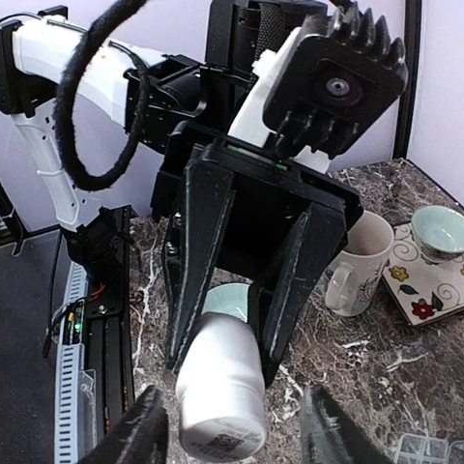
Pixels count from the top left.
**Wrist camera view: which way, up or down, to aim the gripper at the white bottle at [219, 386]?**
up

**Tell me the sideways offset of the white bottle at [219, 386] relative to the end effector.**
left by 0.4 cm

